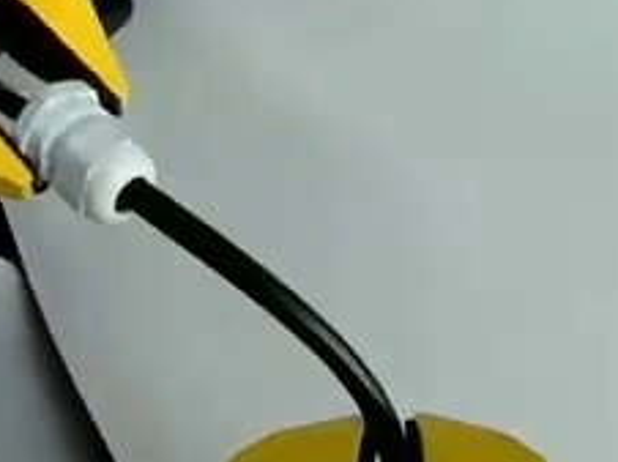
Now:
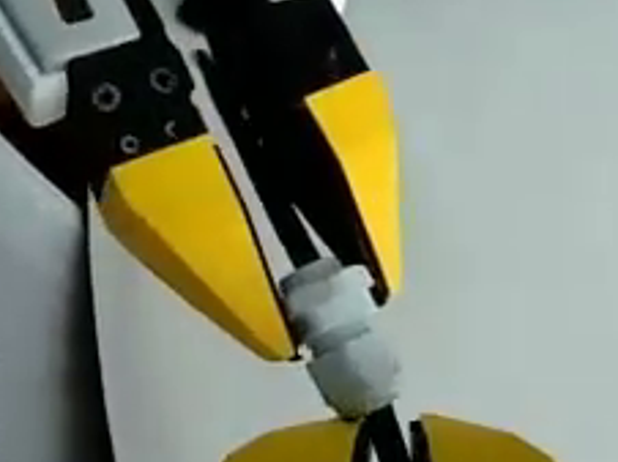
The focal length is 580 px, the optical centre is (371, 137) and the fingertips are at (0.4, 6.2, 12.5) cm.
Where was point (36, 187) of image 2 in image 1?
out of view
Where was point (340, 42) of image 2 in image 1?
out of view
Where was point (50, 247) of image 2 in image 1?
out of view
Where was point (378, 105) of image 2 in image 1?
out of view
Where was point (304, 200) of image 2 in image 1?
[17, 53]
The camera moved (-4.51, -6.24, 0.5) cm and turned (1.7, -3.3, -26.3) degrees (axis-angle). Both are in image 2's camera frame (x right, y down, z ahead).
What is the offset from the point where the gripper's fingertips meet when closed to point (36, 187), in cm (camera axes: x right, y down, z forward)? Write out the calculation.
Same point in image 1: out of view, so can't triangulate
Depth ~ 29.3 cm
Right of the camera ~ -19.3 cm
Down from the camera ~ 2.8 cm
Offset = (right, down, depth) - fingertips = (-19.3, 2.8, 29.3) - (0.4, 6.2, 12.5) = (-19.7, -3.4, 16.8) cm
Would the fingertips close on that exact spot? no
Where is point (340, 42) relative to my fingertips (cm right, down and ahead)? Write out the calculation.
Same point in image 1: out of view, so can't triangulate
Depth ~ 13.2 cm
Right of the camera = (x - centre x) * depth / focal length = (340 - 371) * 13.2 / 580 = -0.7 cm
Down from the camera = (y - centre y) * depth / focal length = (42 - 137) * 13.2 / 580 = -2.2 cm
Offset = (right, down, depth) - fingertips = (-0.7, -2.2, 13.2) - (0.4, 6.2, 12.5) = (-1.1, -8.4, 0.7) cm
Would the fingertips close on that exact spot? no
